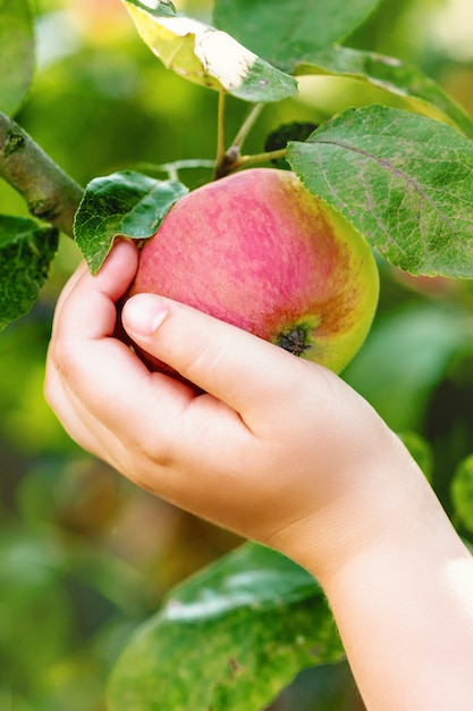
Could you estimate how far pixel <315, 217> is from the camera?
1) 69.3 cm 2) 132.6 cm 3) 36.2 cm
3
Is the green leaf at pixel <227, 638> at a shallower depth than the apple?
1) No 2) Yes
1
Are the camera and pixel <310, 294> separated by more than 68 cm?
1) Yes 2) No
2
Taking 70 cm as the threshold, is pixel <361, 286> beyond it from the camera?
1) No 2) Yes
1
